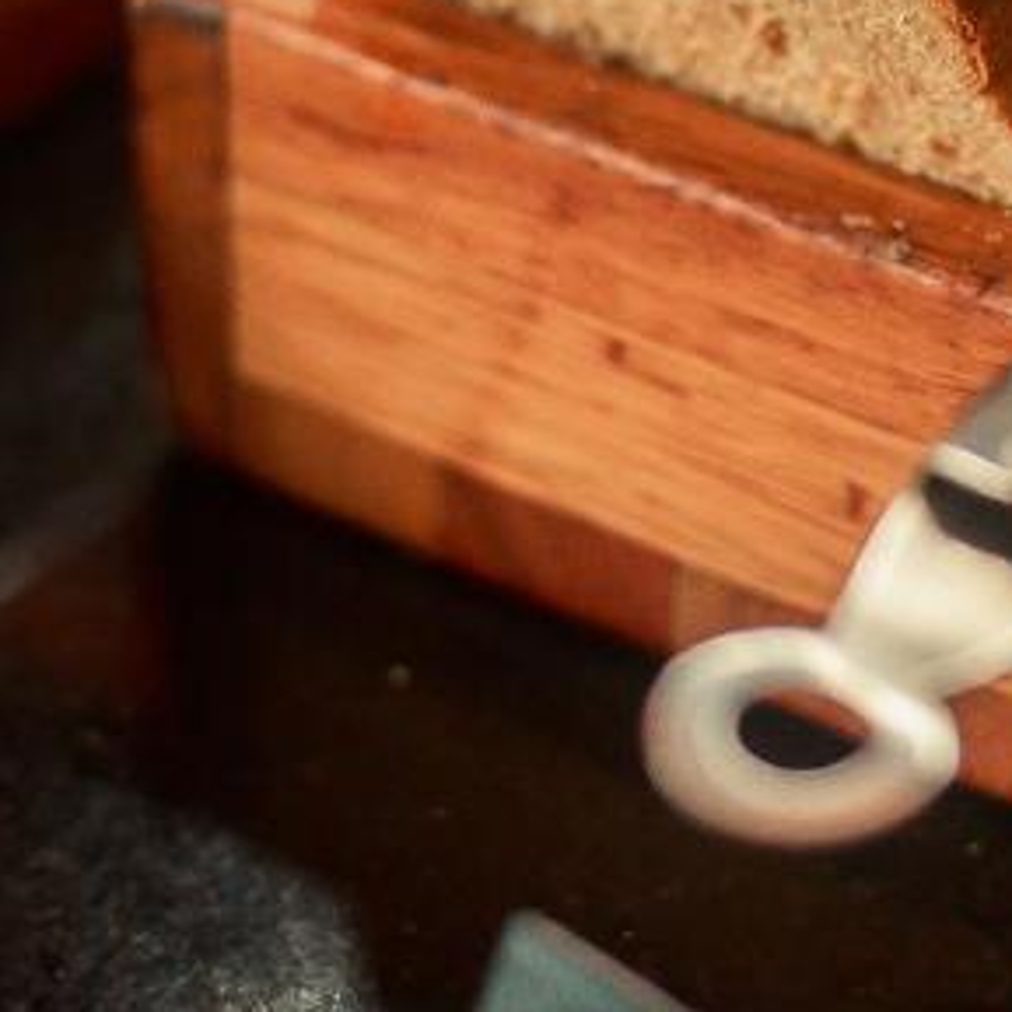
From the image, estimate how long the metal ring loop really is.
I'd put the metal ring loop at 0.035 metres.
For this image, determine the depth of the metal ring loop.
Looks like 0.602 metres.
